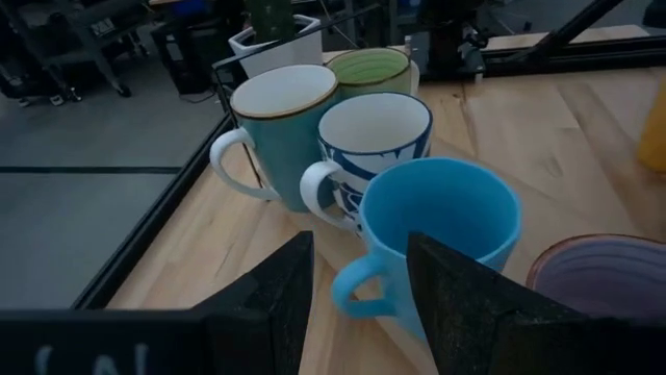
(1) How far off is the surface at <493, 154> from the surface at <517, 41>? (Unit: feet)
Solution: 1.2 feet
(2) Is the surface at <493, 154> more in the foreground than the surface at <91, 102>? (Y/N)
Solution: Y
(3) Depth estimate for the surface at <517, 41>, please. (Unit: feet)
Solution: 2.2 feet
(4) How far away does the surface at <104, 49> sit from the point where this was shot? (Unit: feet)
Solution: 11.4 feet
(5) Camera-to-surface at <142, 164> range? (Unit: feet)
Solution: 7.5 feet
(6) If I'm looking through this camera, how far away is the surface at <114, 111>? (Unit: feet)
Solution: 9.9 feet
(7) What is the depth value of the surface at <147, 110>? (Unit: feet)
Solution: 9.6 feet
